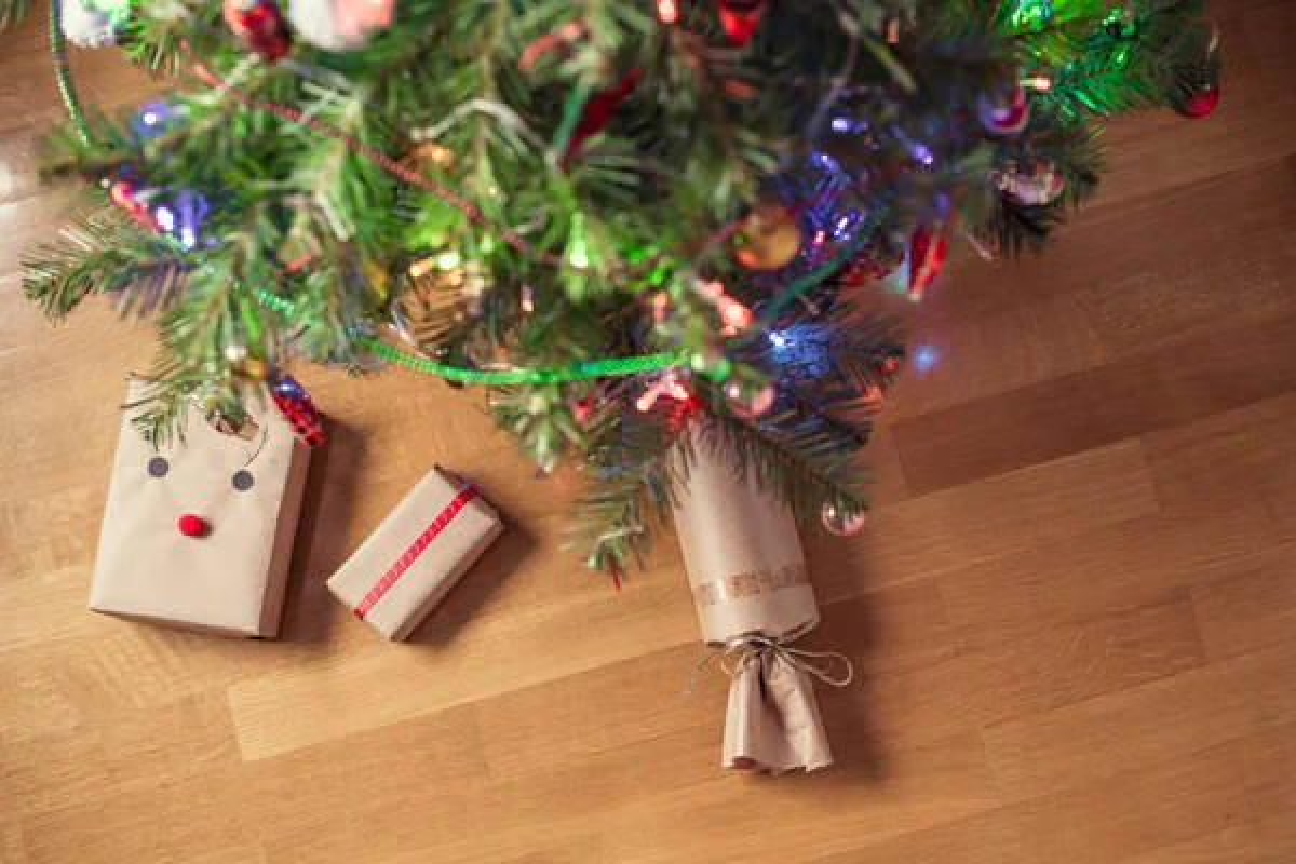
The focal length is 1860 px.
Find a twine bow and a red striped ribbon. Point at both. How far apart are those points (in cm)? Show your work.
Twine bow: at (774, 646), depth: about 169.6 cm
Red striped ribbon: at (413, 551), depth: about 170.9 cm
Gap in the image plane: about 34.2 cm
Depth gap = 170.9 - 169.6 = 1.3 cm
Distance = sqrt(gap in the image plane^2 + depth gap^2) = sqrt(34.2^2 + 1.3^2) = 34.2 cm
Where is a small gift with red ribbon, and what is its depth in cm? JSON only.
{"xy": [415, 556], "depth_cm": 170.9}
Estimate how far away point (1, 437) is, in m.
1.793
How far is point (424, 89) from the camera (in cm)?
119.5
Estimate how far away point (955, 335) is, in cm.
178.9
